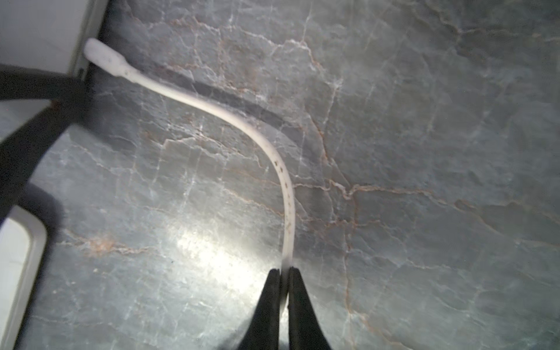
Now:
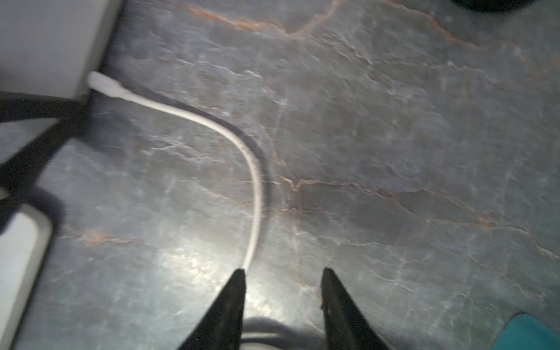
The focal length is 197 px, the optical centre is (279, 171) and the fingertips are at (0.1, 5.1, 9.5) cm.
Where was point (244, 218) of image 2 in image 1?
[280, 230]
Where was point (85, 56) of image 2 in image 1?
[81, 18]
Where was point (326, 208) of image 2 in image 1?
[385, 221]
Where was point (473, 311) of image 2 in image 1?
out of view
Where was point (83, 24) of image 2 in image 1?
out of view
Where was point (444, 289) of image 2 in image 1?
[529, 324]
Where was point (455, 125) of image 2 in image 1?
out of view
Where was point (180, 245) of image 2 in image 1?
[202, 259]
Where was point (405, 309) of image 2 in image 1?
[476, 345]
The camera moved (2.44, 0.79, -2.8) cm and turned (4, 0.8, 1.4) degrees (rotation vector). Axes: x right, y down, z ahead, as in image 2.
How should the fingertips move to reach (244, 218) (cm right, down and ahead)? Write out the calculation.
In image 1: (280, 230)
Lens distortion: small
Without the rotation = (280, 230) rotated by (-4, -0.8, -1.4) degrees = (279, 245)
Parallax in x = 279 - 244 = 35 px
Pixels from centre = 279 - 279 = 0 px
Depth = (focal length × move right - pixels from centre × move ahead) / parallax = (197 × 2.44 - 0 × (-2.8)) / 35 = (480.68 - 0) / 35 = 480.68 / 35 = 13.7 cm
Right of the camera ≈ -2.5 cm
Down from the camera ≈ 3.0 cm
From the fingertips = (right, down, depth) - fingertips = (-2.5, 3.0, 13.7) - (0.1, 5.1, 9.5) = (-2.6, -2.1, 4.2) cm
Between the fingers? no
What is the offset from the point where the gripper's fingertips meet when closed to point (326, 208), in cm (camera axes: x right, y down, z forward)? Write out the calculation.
In image 1: (385, 221)
Lens distortion: small
Without the rotation = (385, 221) rotated by (-4, -0.8, -1.4) degrees = (385, 233)
Parallax in x = 385 - 326 = 59 px
Pixels from centre = 385 - 279 = 106 px
Depth = (focal length × move right - pixels from centre × move ahead) / parallax = (197 × 2.44 - 106 × (-2.8)) / 59 = (480.68 - (-296.8)) / 59 = 777.48 / 59 = 13.2 cm
Right of the camera ≈ 3.1 cm
Down from the camera ≈ 2.3 cm
From the fingertips = (right, down, depth) - fingertips = (3.1, 2.3, 13.2) - (0.1, 5.1, 9.5) = (3.0, -2.8, 3.7) cm
Between the fingers? no
